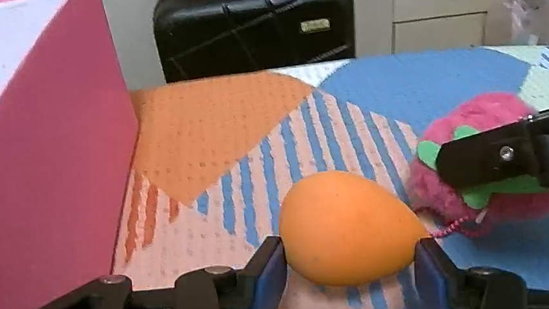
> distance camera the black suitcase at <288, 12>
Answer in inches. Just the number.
30.8
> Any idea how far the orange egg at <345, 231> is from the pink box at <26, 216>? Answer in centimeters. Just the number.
10.7
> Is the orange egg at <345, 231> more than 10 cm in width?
No.
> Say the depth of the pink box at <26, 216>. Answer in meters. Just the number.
0.133
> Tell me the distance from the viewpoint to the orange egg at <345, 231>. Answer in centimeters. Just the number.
15.1
